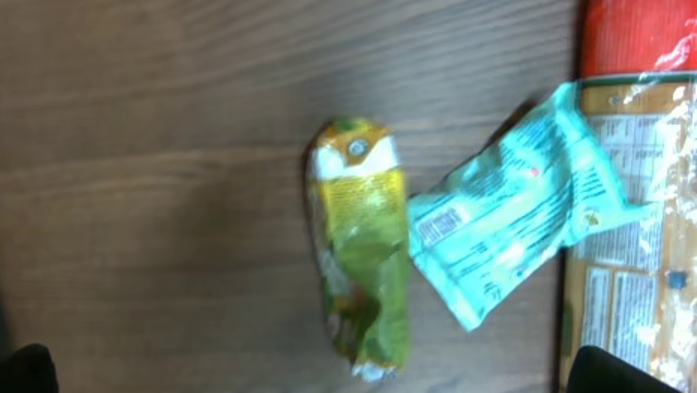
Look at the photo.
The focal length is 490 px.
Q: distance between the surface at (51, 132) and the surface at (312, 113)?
17.0 cm
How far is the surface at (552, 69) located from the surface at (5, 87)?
34.1 cm
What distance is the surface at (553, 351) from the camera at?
31.8 cm
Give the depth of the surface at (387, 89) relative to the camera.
29.7 cm
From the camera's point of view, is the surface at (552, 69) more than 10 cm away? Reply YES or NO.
YES
